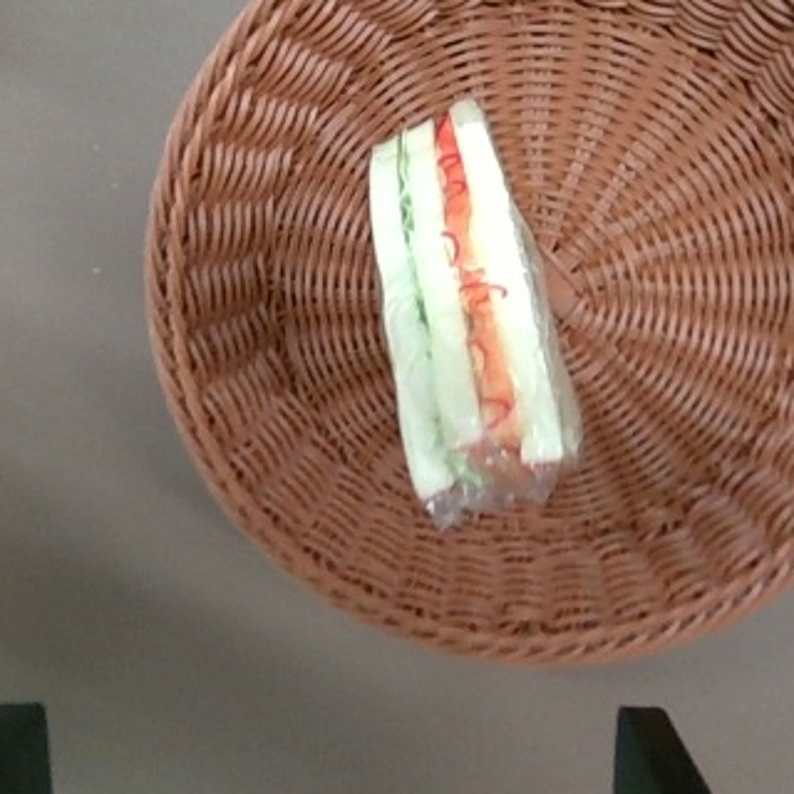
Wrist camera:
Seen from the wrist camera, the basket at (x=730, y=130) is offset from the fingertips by 13.5 centimeters right.
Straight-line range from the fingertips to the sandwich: 17.6 centimeters.
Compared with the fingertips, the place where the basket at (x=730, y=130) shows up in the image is higher.
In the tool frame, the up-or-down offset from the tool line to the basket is 12.4 centimeters up.
